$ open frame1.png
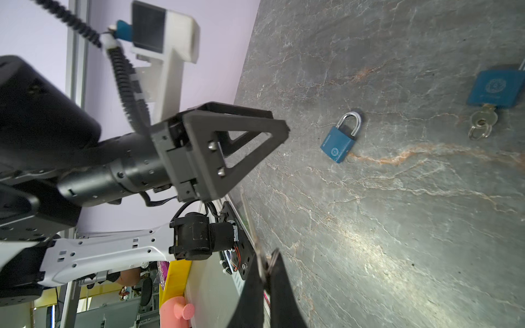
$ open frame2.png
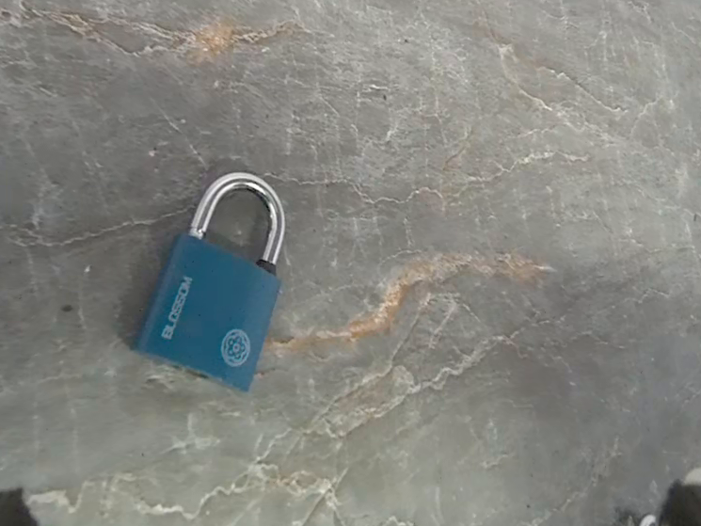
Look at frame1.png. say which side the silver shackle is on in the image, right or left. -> Right.
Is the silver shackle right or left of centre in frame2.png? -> Left.
